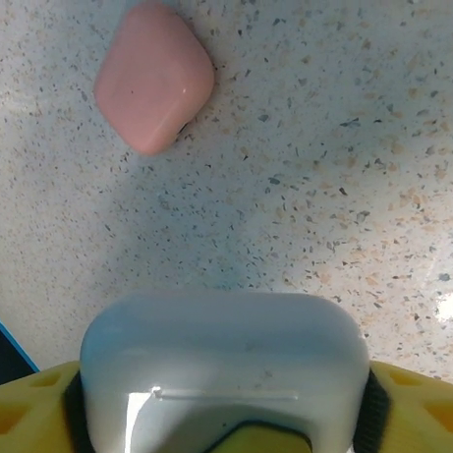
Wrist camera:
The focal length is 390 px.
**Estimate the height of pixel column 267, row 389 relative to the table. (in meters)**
0.093

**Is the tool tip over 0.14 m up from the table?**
nope

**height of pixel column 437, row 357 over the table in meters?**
0.000

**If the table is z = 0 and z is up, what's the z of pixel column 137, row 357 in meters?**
0.104

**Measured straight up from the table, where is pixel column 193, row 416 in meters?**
0.103

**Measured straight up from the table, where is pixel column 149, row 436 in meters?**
0.109

